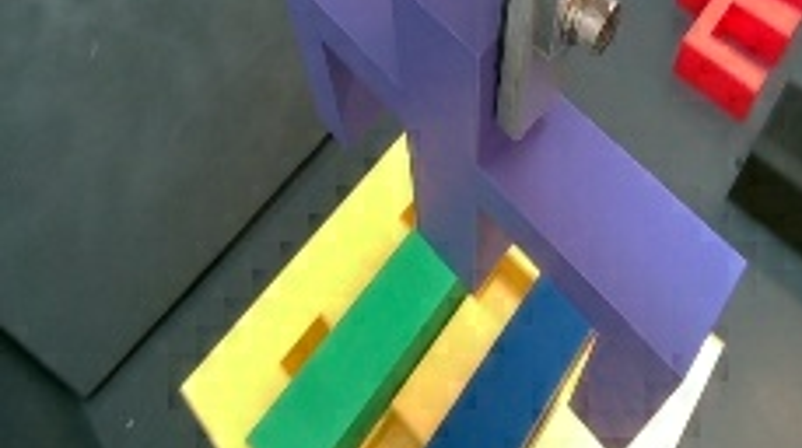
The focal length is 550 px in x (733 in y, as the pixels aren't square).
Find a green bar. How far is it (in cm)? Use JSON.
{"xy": [323, 414], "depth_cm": 28.9}
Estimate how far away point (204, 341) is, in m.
0.394
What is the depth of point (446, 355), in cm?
32.8
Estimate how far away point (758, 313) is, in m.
0.389
